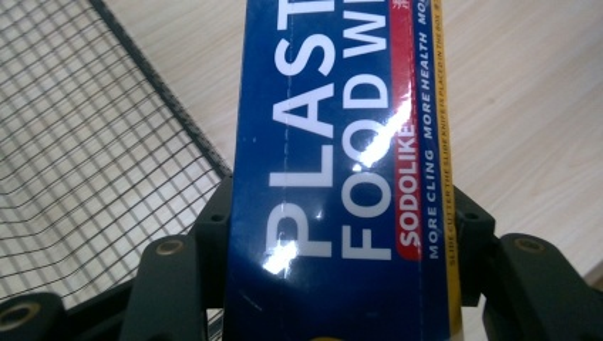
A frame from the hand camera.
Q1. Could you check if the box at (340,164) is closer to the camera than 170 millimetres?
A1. yes

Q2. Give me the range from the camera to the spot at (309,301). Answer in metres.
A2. 0.066 metres

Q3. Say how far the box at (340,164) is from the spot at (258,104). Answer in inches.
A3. 1.0 inches

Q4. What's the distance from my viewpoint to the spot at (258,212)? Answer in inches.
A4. 2.8 inches

